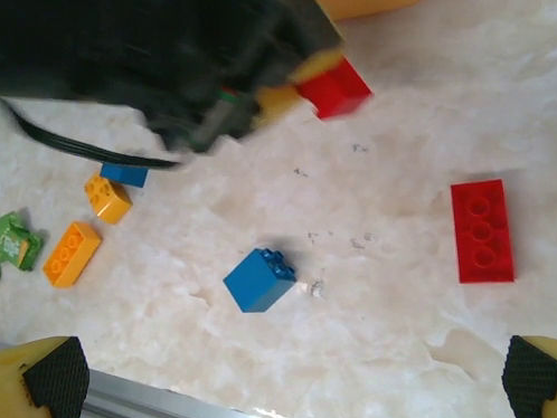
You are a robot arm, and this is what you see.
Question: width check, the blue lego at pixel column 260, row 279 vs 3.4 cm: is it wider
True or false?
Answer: True.

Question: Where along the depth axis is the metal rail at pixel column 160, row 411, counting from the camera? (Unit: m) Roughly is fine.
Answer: 0.38 m.

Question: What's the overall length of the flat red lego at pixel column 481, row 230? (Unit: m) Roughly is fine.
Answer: 0.06 m.

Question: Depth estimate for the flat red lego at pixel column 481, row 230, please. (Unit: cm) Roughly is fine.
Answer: 27 cm.

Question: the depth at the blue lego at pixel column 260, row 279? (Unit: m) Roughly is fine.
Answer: 0.33 m.

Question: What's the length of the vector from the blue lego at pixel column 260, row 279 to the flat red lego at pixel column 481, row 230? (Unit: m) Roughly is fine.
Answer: 0.16 m.

